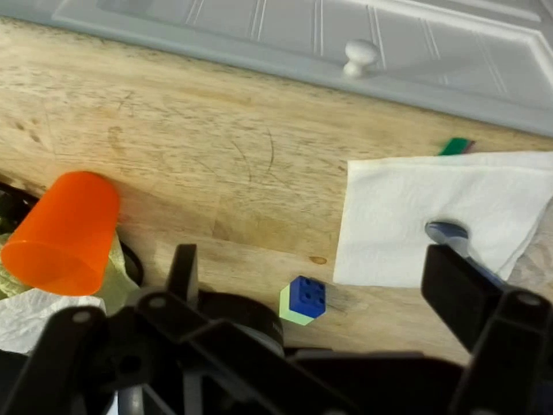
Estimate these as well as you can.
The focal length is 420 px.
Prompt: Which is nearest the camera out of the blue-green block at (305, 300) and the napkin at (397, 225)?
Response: The napkin.

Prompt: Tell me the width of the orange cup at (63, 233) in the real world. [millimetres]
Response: 69 mm.

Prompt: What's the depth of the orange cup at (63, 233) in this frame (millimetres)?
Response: 307 mm.

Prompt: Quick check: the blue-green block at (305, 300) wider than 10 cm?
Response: No.

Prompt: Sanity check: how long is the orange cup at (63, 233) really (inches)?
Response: 3.9 in.

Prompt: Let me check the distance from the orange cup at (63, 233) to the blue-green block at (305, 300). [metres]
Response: 0.237 m.

